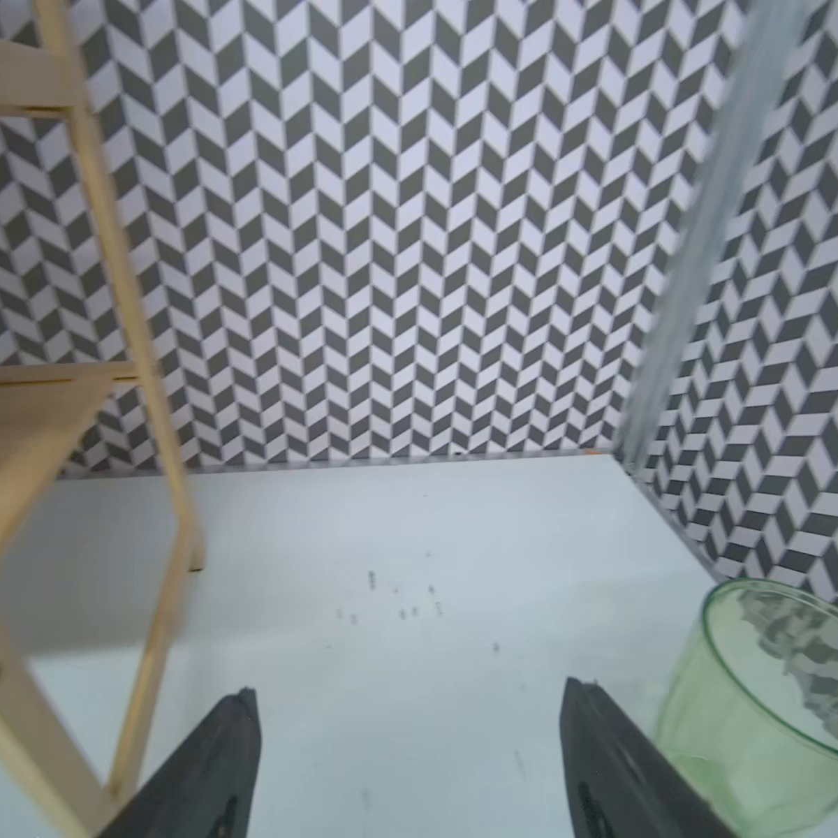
pre-approach TCP alignment for the translucent green tumbler at pixel (771, 766)	15.8 centimeters to the right and 11.0 centimeters down
the translucent green tumbler at pixel (771, 766) depth (from camera)	19.1 centimeters
